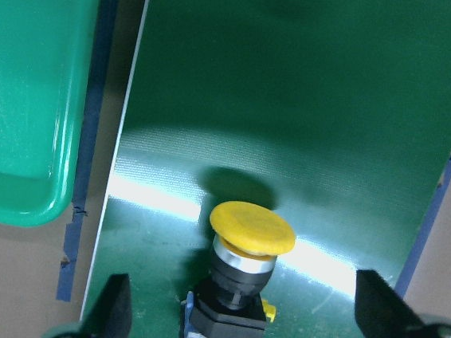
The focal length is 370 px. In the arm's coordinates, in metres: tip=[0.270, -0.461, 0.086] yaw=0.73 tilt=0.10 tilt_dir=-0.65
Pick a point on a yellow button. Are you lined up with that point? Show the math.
Yellow button: pixel (247, 225)
Spot straight below the gripper: (239, 276)
Error right in the picture ≈ 0.003 m
Error up in the picture ≈ 0.023 m
Picture right, in the arm's axes = (cos(yaw), sin(yaw)) = (cos(0.73), sin(0.73)) = (0.745, 0.667)
Picture up, in the arm's axes = (-sin(yaw), cos(yaw)) = (-0.667, 0.745)
Move = error right * picture right + error up * picture up = 0.003 * (0.745, 0.667) + 0.023 * (-0.667, 0.745) = (-0.013, 0.019) m
Target = tip + move = (0.270, -0.461) + (-0.013, 0.019) = (0.257, -0.442) m
Length of the move = sqrt((-0.013)^2 + 0.019^2) = 0.023 m
Lined up (within 0.02 m)? 0.023 >= 0.02, so no
